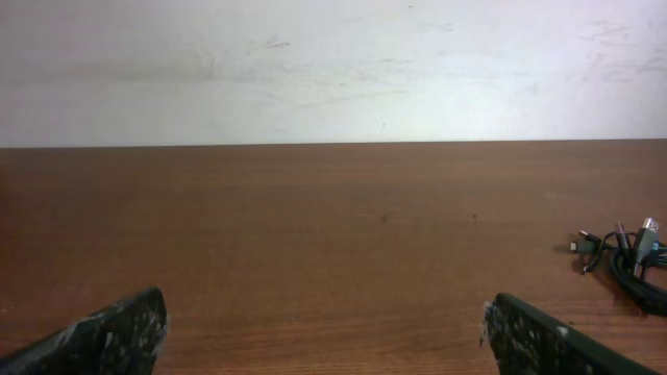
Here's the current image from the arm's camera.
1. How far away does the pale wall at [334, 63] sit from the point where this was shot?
That's 0.563 m.
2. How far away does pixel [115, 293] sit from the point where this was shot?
That's 0.314 m.
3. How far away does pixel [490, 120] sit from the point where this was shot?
That's 0.628 m.
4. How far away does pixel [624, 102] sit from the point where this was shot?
That's 0.627 m.
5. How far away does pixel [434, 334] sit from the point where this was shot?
That's 0.280 m.
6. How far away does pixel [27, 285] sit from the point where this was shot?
That's 0.322 m.
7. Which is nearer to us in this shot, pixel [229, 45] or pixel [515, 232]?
The closer one is pixel [515, 232].
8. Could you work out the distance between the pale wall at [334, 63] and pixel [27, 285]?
Straight line: 0.486 m.
